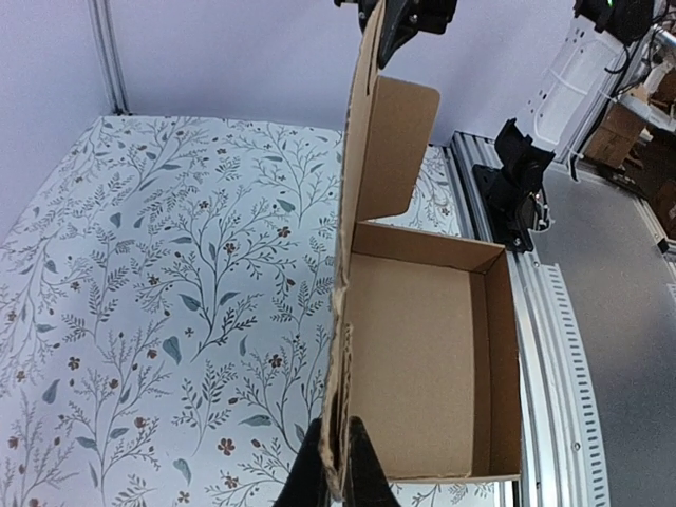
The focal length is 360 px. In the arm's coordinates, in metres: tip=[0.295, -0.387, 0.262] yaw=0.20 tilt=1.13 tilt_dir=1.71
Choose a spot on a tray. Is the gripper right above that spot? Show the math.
Tray: pixel (424, 358)
Spot straight below the gripper: (301, 478)
Offset right in the image ≈ 0.128 m
Offset up in the image ≈ 0.128 m
Image right, in the arm's axes = (cos(yaw), sin(yaw)) = (cos(0.20), sin(0.20)) = (0.980, 0.199)
Image up, in the arm's axes = (-sin(yaw), cos(yaw)) = (-0.199, 0.980)
Move = offset right * image right + offset up * image up = 0.128 * (0.980, 0.199) + 0.128 * (-0.199, 0.980) = (0.100, 0.151) m
Target = tip + move = (0.295, -0.387) + (0.100, 0.151) = (0.395, -0.236) m
Distance to move = sqrt(0.100^2 + 0.151^2) = 0.181 m
Lined up (within 0.02 m)? 0.181 >= 0.02, so no
